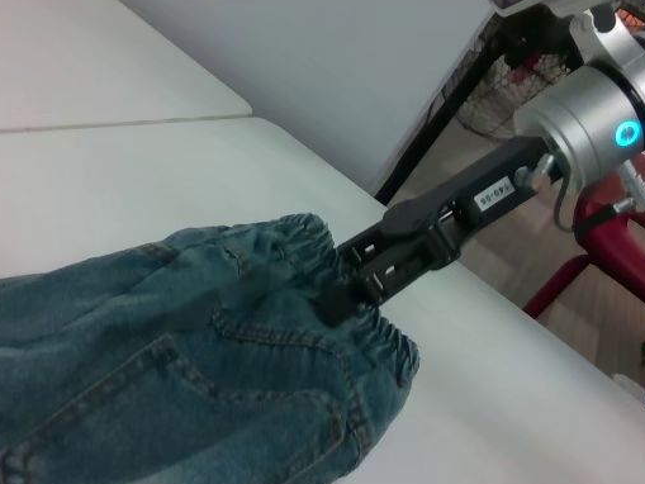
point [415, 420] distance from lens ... 19.7 in.
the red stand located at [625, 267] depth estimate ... 60.3 in.
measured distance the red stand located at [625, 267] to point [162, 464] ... 54.1 in.
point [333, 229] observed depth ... 27.6 in.
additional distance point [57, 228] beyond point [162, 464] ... 5.2 in.
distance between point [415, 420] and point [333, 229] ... 9.5 in.
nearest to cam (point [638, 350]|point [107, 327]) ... Point [107, 327].
